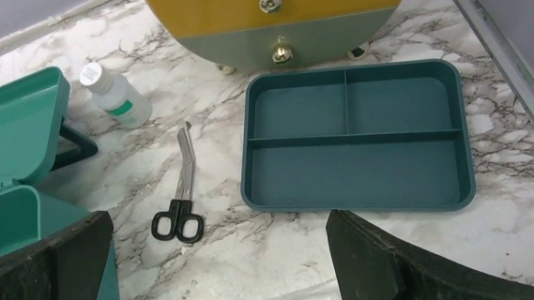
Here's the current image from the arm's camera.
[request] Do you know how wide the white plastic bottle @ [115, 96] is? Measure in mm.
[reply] 42 millimeters
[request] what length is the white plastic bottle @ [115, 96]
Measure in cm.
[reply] 9.8 centimeters
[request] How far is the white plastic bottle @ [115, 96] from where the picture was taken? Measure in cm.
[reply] 41.2 centimeters
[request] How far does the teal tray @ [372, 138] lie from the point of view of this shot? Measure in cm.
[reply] 37.5 centimeters
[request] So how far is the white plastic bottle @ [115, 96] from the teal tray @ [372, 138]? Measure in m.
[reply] 0.279 meters
